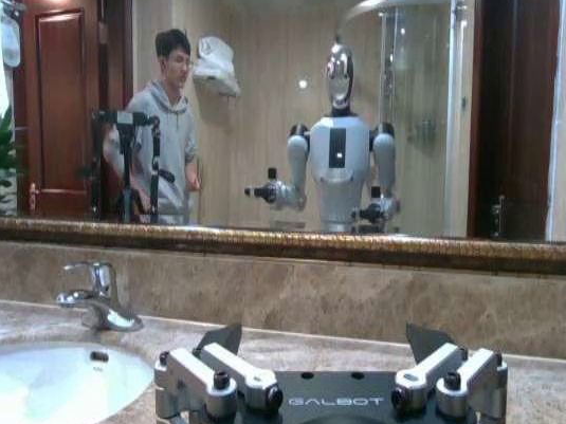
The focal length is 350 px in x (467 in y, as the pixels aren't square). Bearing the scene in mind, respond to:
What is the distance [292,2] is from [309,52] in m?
0.317

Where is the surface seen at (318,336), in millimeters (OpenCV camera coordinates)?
(81, 211, 769)

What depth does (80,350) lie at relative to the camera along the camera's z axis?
2.438 ft

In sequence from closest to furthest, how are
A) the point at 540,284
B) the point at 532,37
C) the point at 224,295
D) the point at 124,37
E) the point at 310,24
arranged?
the point at 540,284 < the point at 224,295 < the point at 532,37 < the point at 124,37 < the point at 310,24

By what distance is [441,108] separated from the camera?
2.170 meters

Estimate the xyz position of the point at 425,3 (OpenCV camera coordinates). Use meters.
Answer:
(0.899, -0.984, 2.129)

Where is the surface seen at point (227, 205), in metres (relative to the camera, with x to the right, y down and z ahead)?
(-0.451, -0.038, 2.888)

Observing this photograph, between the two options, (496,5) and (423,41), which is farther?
(423,41)

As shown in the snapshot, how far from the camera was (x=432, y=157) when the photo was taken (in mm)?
2142

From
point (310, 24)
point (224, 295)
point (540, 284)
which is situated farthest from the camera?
point (310, 24)

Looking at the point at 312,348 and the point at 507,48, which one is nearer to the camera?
the point at 312,348

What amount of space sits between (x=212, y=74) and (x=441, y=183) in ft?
5.196

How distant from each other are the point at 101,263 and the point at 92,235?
145 millimetres

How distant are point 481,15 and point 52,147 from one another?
2.327 meters

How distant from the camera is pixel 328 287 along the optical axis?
2.508ft

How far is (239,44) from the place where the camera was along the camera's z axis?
9.511 feet

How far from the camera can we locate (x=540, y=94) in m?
1.185

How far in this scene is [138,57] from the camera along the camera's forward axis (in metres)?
2.147

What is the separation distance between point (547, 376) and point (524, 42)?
1.145m

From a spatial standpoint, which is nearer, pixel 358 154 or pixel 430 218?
pixel 358 154

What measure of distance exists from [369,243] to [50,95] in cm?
212.4

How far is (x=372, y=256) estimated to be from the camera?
2.407 feet

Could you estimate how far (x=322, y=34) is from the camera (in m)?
2.759
